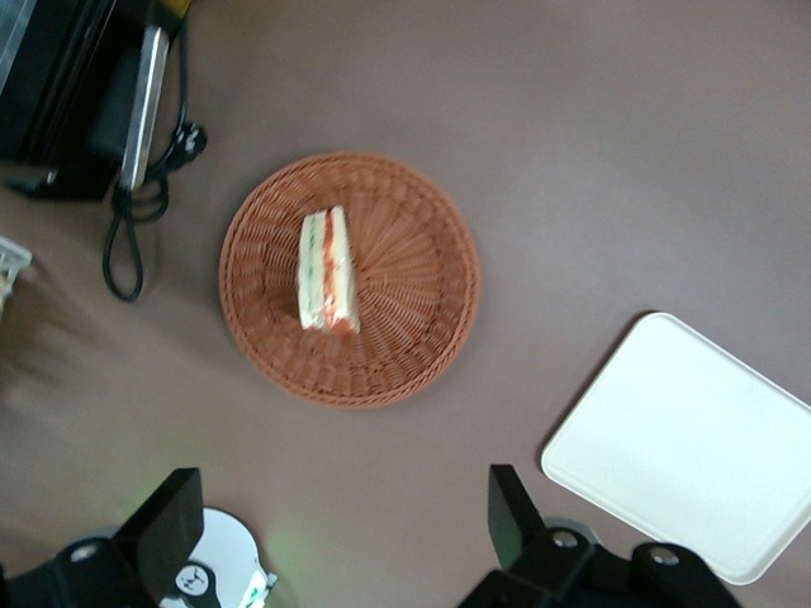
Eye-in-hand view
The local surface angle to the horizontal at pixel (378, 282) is 1°.
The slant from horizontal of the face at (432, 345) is 55°.
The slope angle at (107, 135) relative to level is 5°.
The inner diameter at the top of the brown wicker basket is 275 mm.
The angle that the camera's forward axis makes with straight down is 11°.
